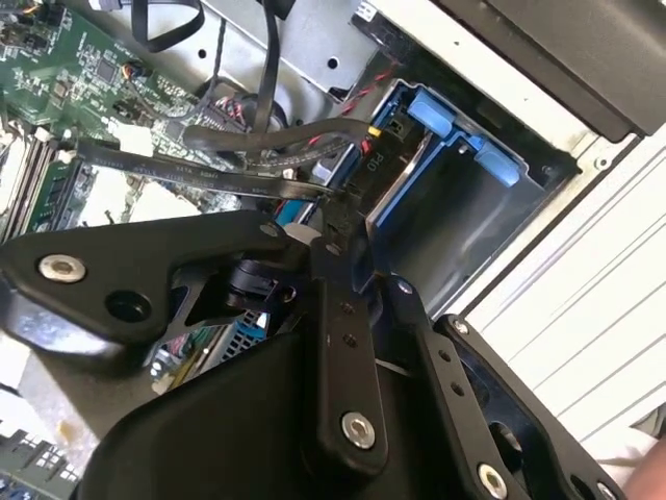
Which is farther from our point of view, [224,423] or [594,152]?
[594,152]

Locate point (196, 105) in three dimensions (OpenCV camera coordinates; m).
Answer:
(-0.095, -0.101, 0.287)

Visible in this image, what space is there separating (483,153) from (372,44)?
0.08 meters

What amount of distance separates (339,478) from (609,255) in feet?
1.12

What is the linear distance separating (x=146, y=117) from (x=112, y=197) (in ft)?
0.24

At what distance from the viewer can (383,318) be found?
0.357 ft

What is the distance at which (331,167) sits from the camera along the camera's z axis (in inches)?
8.16

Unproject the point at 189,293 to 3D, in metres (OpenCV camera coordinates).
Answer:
(-0.033, 0.010, 0.094)

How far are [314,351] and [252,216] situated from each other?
4.7 centimetres

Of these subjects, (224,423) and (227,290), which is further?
(227,290)

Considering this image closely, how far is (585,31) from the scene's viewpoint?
118 mm

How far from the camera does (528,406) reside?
0.09 meters

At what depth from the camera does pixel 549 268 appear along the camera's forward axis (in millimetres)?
332

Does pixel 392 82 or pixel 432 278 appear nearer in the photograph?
pixel 392 82

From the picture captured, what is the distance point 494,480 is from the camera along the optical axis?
0.213 feet

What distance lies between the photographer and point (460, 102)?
0.473 ft

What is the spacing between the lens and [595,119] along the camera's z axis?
12.7 cm
